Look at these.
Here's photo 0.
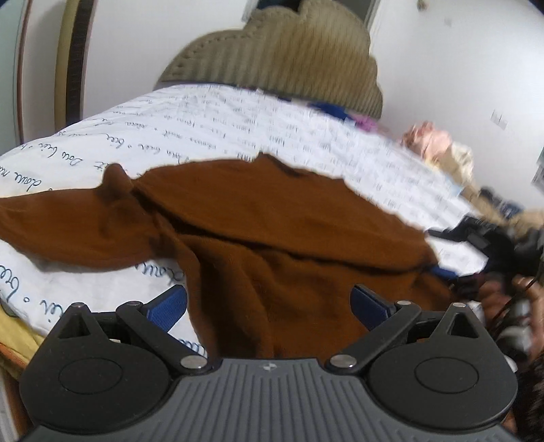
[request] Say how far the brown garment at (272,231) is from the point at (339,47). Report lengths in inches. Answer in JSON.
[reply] {"result_in": 70.7}
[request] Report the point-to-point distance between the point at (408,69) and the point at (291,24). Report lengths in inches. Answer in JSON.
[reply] {"result_in": 56.6}
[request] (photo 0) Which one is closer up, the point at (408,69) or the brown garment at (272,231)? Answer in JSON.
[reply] {"result": "brown garment at (272,231)"}
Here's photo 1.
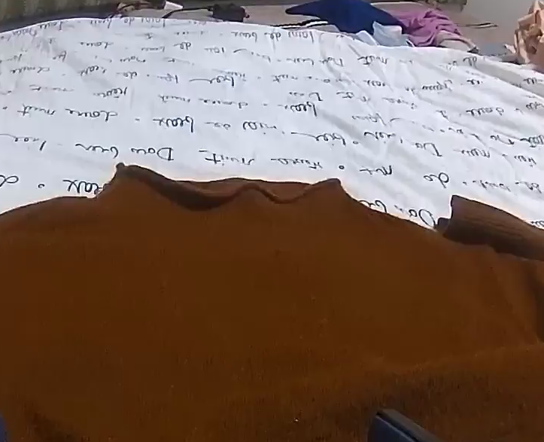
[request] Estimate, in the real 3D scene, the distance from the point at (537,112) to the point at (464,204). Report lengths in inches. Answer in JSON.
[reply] {"result_in": 16.3}
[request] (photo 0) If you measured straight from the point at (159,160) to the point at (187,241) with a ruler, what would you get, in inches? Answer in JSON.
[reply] {"result_in": 6.8}
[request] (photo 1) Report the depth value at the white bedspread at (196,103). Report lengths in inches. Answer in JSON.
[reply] {"result_in": 22.3}
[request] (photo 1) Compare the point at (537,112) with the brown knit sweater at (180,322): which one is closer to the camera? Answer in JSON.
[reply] {"result": "brown knit sweater at (180,322)"}
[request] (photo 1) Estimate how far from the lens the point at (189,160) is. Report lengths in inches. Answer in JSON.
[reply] {"result_in": 17.8}
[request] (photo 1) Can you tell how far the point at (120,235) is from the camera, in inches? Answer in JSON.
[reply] {"result_in": 13.4}
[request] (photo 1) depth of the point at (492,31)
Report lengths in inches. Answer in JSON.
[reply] {"result_in": 70.0}
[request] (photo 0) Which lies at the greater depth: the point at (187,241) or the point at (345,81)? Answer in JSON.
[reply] {"result": "point at (345,81)"}
